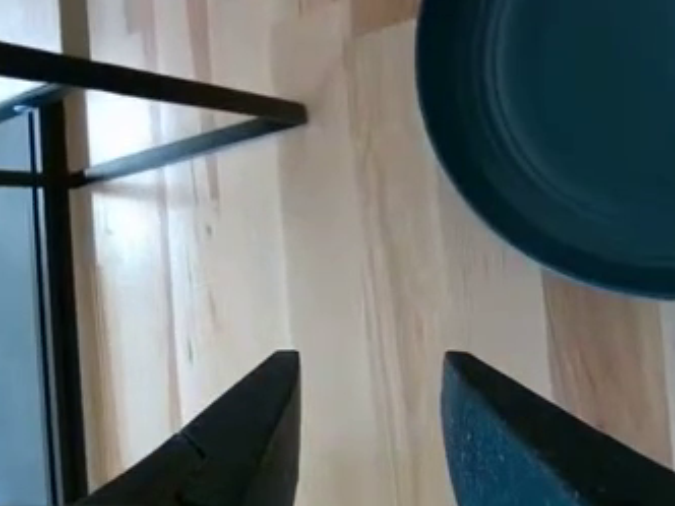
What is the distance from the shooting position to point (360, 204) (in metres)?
0.33

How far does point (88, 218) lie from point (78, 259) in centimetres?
3.0

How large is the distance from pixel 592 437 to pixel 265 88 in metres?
0.32

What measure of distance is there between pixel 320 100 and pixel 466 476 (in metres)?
0.28

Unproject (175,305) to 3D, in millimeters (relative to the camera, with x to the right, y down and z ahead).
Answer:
(-100, 33, 401)

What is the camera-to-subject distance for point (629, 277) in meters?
0.24

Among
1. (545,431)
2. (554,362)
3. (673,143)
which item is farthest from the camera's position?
(554,362)

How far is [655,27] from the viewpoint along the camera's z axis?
0.827ft

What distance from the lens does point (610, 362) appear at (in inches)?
10.52

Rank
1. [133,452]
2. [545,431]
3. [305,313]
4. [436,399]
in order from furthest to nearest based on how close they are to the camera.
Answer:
[133,452], [305,313], [436,399], [545,431]

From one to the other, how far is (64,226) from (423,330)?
0.28 meters

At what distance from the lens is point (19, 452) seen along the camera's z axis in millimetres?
1983

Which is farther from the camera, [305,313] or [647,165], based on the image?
[305,313]

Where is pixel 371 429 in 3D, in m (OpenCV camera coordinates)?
(0.016, 0.088, 0.327)

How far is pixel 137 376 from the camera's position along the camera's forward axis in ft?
1.38

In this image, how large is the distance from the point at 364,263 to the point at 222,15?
0.566 feet

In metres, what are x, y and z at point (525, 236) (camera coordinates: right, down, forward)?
(0.073, -0.006, 0.259)

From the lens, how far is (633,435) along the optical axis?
26.2cm

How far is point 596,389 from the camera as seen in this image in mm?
270

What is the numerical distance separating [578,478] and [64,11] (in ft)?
0.75

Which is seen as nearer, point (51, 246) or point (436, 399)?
point (436, 399)

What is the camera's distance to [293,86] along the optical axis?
1.161ft

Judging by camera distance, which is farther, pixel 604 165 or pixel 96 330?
pixel 96 330
